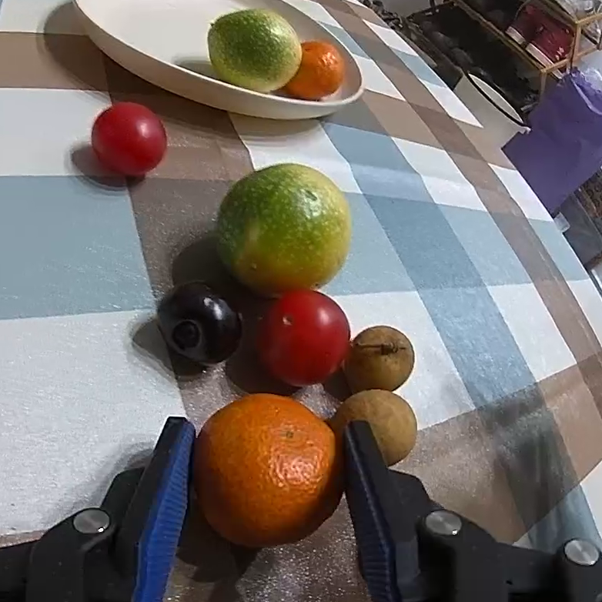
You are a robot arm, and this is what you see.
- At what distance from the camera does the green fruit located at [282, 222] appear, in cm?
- Estimated at 14.6 centimeters.
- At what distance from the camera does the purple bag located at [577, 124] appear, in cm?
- Estimated at 108.6 centimeters.
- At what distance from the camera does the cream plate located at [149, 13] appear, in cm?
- Estimated at 26.7 centimeters.
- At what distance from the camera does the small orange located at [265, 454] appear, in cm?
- Estimated at 10.7 centimeters.
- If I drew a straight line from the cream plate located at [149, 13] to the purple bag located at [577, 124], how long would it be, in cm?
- My estimate is 132.3 centimeters.
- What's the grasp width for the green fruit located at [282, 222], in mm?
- Best guess: 46 millimeters.
